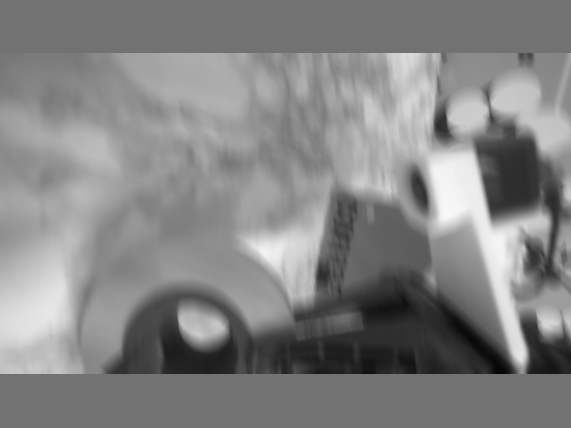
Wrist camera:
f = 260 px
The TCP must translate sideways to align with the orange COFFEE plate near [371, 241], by 8.2cm right.
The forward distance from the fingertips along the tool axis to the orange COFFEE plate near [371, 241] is 14.1cm.
